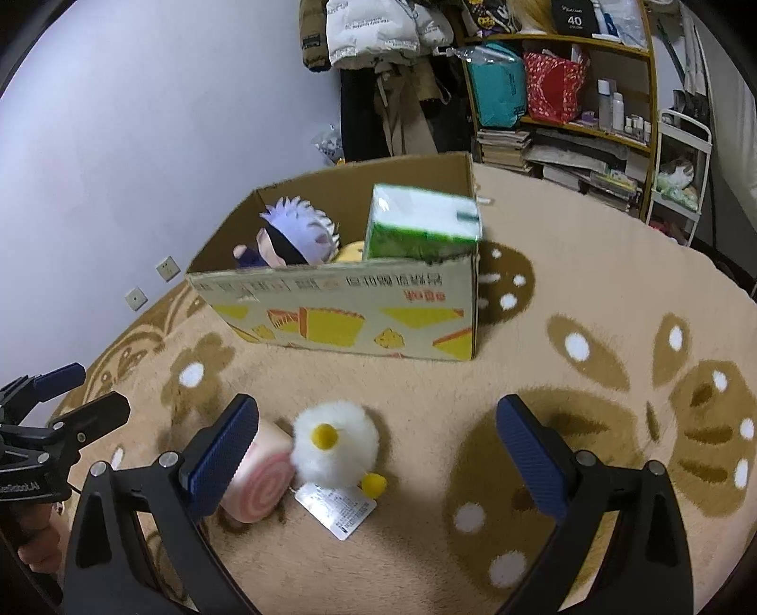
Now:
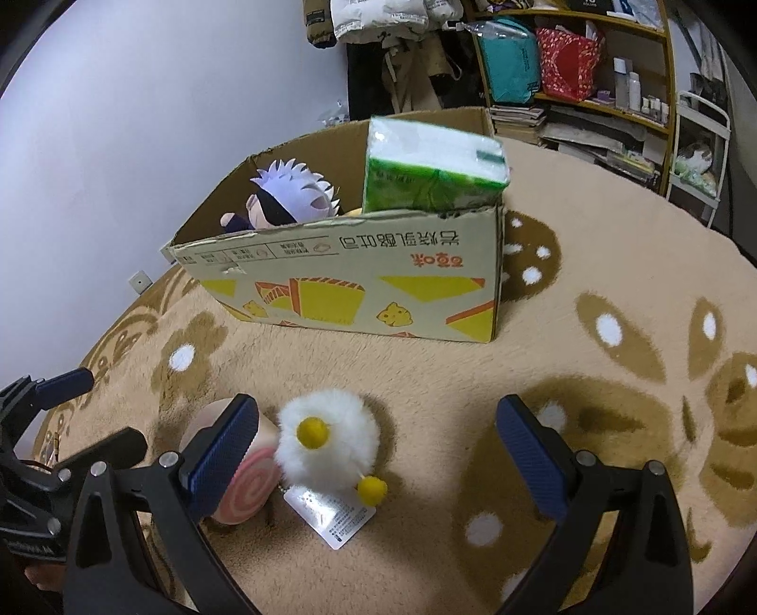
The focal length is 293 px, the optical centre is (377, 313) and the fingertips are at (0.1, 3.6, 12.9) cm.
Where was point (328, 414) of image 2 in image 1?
[337, 421]
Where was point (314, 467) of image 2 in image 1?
[326, 466]
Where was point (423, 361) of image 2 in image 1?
[414, 376]
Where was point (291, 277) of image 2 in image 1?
[301, 306]
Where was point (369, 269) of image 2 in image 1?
[369, 303]
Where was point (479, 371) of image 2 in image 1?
[461, 385]
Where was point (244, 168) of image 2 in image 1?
[251, 202]
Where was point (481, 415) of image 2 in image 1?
[464, 421]
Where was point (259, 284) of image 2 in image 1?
[271, 311]
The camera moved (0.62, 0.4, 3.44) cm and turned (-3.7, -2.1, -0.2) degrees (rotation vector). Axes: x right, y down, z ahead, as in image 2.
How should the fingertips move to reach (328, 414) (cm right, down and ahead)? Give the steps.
In image 1: (337, 421)
Lens distortion: small
Corrected for the turn = (337, 421) rotated by (3.7, 2.1, 0.2) degrees = (348, 399)
Parallax in x = 348 - 328 = 20 px
Pixels from centre = 348 - 377 = -29 px
Depth = (focal length * move right - pixels from centre * move ahead) / parallax = (293 * 0.62 - (-29) * 3.44) / 20 = (181.66 - (-99.76)) / 20 = 281.42 / 20 = 14.1 cm
Right of the camera ~ -2.5 cm
Down from the camera ~ 5.1 cm
Offset = (right, down, depth) - fingertips = (-2.5, 5.1, 14.1) - (0.1, 3.6, 12.9) = (-2.6, 1.5, 1.2) cm
Would the fingertips close on that exact spot? maybe
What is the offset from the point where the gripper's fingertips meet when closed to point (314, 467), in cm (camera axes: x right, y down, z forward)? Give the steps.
In image 1: (326, 466)
Lens distortion: large, but it mostly cancels out here
Corrected for the turn = (326, 466) rotated by (3.7, 2.1, 0.2) degrees = (338, 442)
Parallax in y = 442 - 467 = -25 px
Pixels from centre = 442 - 313 = 129 px
Depth = (focal length * move down - pixels from centre * move ahead) / parallax = (293 * 0.4 - 129 * 3.44) / (-25) = (117.2 - 443.76) / (-25) = -326.56 / (-25) = 13.1 cm
Right of the camera ~ -3.2 cm
Down from the camera ~ 7.8 cm
Offset = (right, down, depth) - fingertips = (-3.2, 7.8, 13.1) - (0.1, 3.6, 12.9) = (-3.3, 4.2, 0.2) cm
Would the fingertips close on that exact spot? no
